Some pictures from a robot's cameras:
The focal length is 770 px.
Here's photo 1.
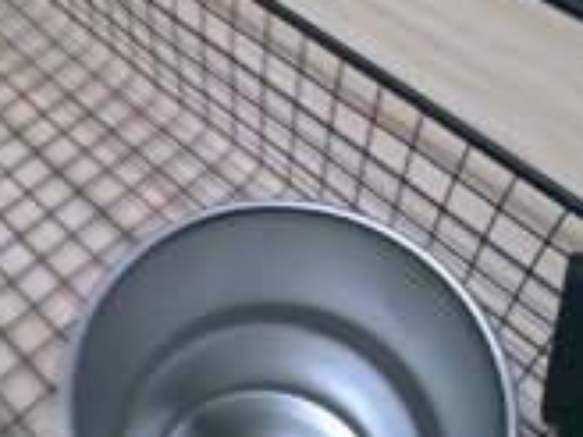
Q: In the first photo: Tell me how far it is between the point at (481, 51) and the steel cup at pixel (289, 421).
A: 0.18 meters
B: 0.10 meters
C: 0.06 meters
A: A
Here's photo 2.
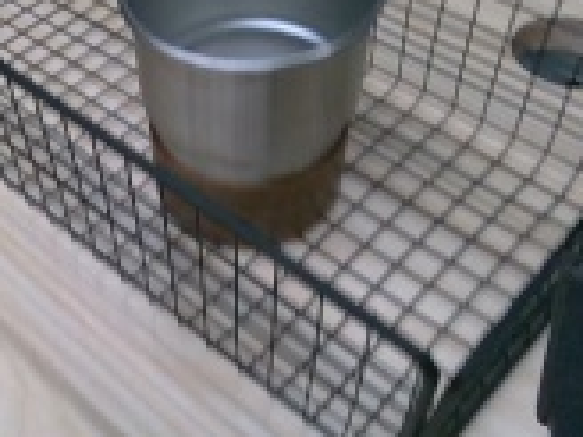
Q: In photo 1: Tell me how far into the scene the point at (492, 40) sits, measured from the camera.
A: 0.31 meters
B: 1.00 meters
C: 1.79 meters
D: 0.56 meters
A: A
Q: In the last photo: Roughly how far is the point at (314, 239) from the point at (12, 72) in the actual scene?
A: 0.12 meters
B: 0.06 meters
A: A
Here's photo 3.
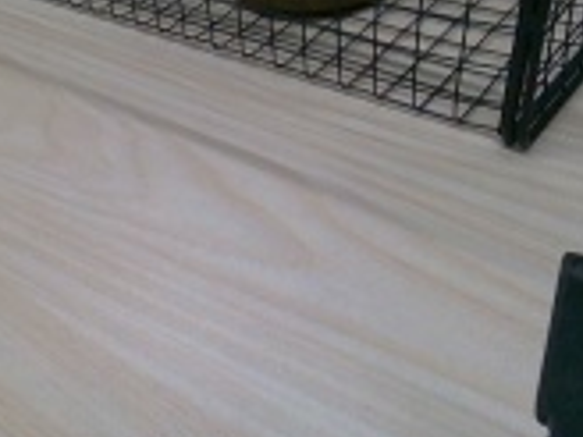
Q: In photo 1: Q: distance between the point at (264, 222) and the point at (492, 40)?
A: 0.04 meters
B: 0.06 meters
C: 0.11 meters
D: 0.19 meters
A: D
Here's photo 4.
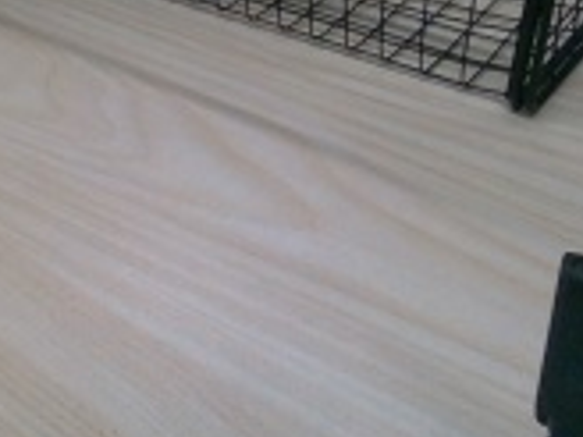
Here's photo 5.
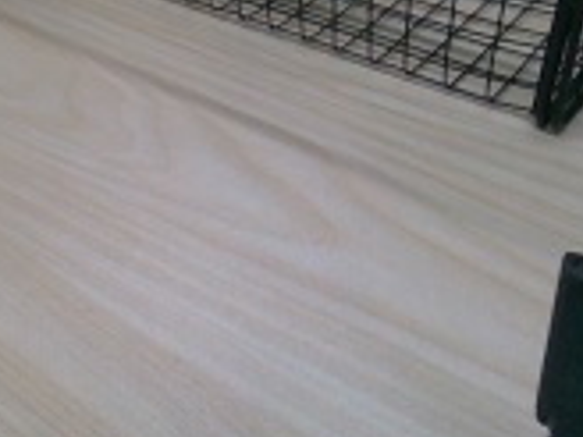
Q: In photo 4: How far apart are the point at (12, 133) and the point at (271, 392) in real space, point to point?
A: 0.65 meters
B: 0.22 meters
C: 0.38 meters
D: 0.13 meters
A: D
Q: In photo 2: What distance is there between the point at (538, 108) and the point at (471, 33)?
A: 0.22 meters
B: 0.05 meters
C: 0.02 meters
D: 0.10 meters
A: B
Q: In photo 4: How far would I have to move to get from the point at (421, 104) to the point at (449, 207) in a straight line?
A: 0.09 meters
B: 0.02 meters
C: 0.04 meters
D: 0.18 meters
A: C
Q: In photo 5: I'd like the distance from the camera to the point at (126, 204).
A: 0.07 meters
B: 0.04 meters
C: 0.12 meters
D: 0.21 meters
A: D
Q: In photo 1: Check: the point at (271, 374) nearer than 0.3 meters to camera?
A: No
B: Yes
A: B
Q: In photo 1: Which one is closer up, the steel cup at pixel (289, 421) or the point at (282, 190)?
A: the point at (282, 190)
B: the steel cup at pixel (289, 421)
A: B
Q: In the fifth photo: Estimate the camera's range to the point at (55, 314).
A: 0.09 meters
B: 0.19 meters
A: B
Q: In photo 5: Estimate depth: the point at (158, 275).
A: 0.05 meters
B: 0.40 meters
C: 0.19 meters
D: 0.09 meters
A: C
